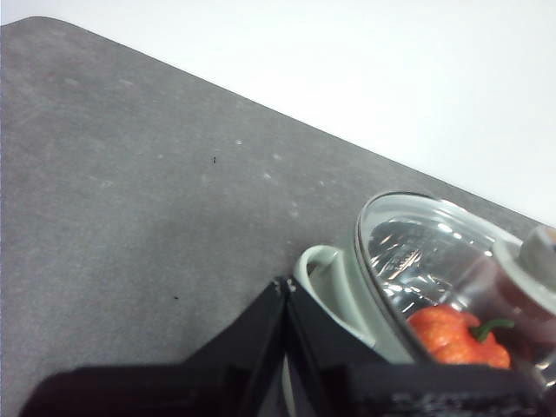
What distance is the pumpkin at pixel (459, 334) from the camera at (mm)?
Roughly 280 mm from the viewpoint.
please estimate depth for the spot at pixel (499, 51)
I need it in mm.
It's about 734 mm away.
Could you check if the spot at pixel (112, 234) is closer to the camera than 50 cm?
yes
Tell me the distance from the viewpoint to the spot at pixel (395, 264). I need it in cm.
About 36.6 cm.
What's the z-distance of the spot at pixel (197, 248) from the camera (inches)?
The spot at pixel (197, 248) sits about 15.3 in away.
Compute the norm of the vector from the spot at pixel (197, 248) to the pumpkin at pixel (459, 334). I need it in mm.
~240 mm
